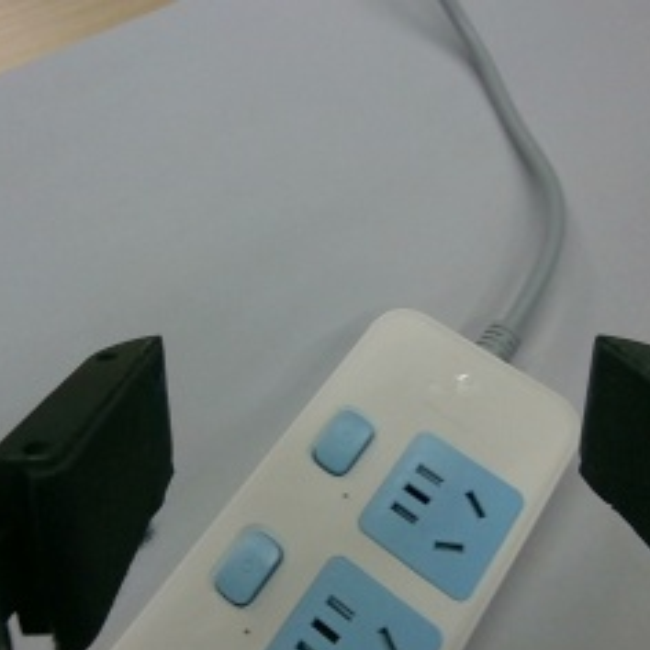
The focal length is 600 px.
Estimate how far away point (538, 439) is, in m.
0.173
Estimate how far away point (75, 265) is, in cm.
24.2
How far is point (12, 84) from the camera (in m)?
0.297
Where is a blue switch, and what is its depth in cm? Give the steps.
Location: (252, 560)
Edges: (229, 553), (266, 581)
Size in the image = √((266 - 229)² + (581 - 553)²) = 46 px
True size ≈ 1.2 cm
Distance from the camera = focal length × true size / size in the image = 600 × 1.2 / 46 = 15.7 cm
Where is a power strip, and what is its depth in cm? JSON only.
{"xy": [348, 563], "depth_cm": 15.7}
